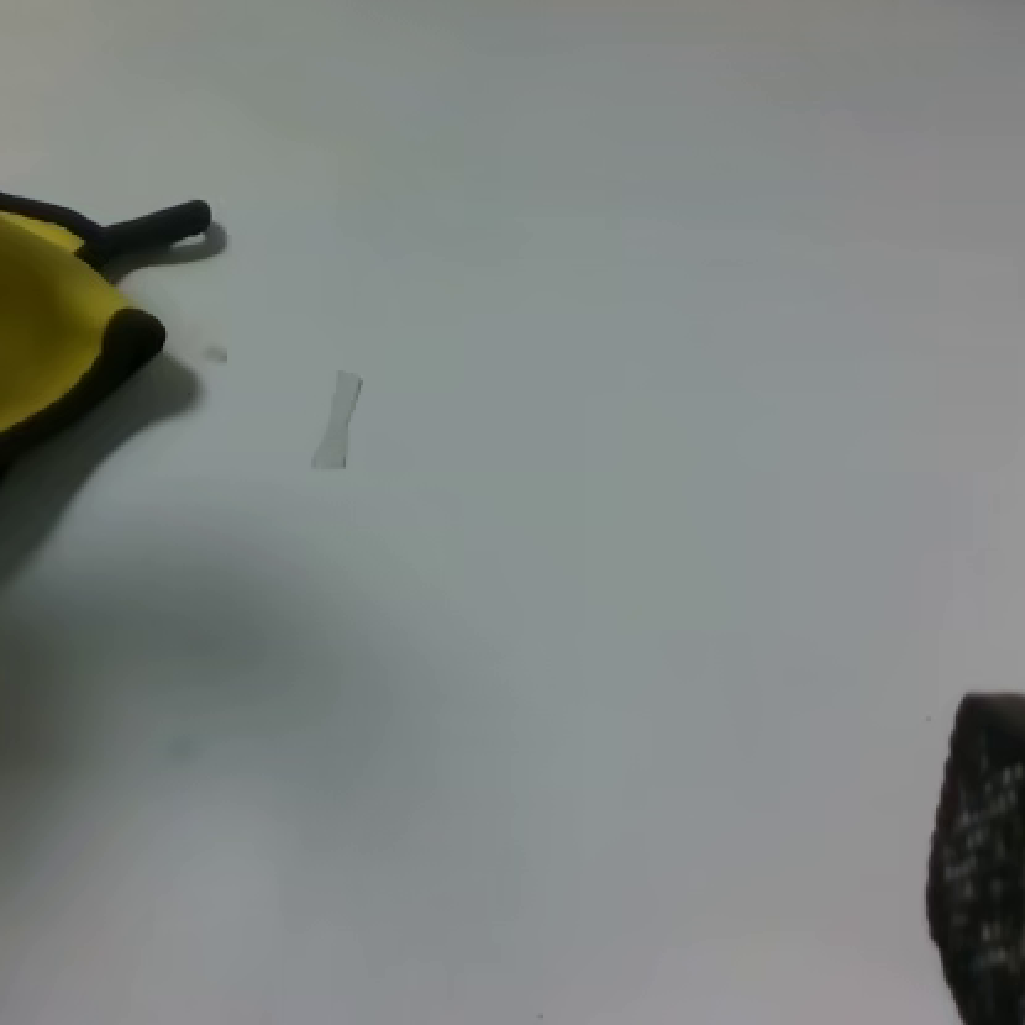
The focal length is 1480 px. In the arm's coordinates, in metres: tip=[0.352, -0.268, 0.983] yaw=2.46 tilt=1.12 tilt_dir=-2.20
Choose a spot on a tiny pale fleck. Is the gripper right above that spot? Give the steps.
Tiny pale fleck: at (213, 356)
Where the gripper would land: below the picture
Gap right in the picture ≈ -0.061 m
Gap up in the picture ≈ 0.301 m
Picture right, in the arm's axes = (cos(yaw), sin(yaw)) = (cos(2.46), sin(2.46)) = (-0.777, 0.630)
Picture up, in the arm's axes = (-sin(yaw), cos(yaw)) = (-0.630, -0.777)
Move = gap right × picture right + gap up × picture up = -0.061 × (-0.777, 0.630) + 0.301 × (-0.630, -0.777) = (-0.142, -0.272) m
Target = tip + move = (0.352, -0.268) + (-0.142, -0.272) = (0.210, -0.540) m
Length of the move = √((-0.142)² + (-0.272)²) = 0.307 m
Lined up (within 0.02 m)? 0.307 ≥ 0.02, so no
